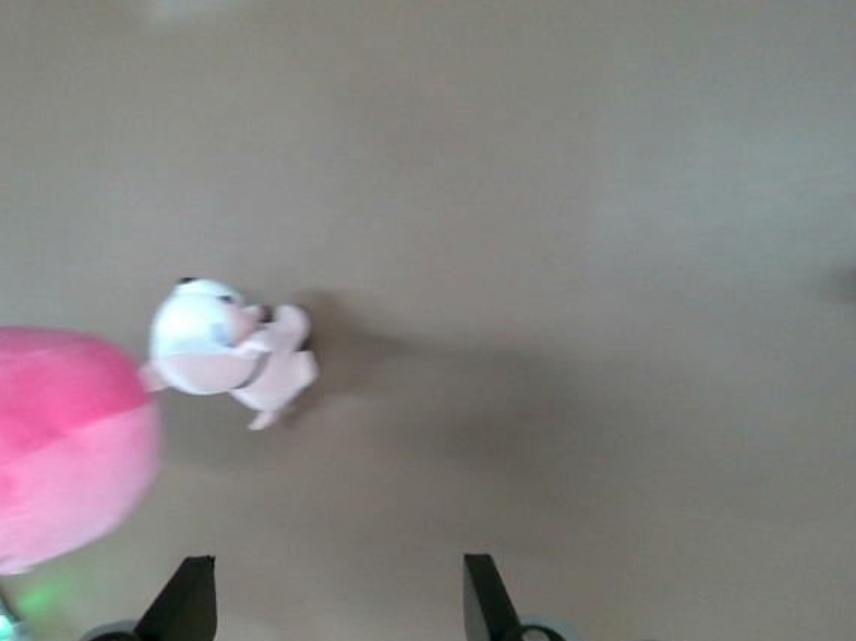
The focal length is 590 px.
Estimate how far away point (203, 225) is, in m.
0.707
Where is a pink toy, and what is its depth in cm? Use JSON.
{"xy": [26, 429], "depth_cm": 28.5}
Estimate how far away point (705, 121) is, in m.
0.489
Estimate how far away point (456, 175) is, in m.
0.578
